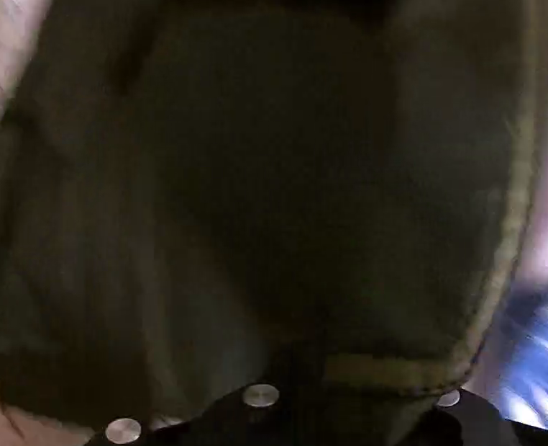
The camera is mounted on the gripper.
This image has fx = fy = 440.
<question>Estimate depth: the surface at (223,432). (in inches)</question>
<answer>I'd say 3.2 in.</answer>
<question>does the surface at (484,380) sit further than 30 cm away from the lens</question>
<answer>No.</answer>
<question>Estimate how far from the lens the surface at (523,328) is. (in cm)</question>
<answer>The camera is 14.9 cm from the surface at (523,328).</answer>
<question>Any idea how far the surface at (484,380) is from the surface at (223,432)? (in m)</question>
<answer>About 0.123 m, straight-line.</answer>
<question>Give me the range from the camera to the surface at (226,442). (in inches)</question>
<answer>3.1 in.</answer>
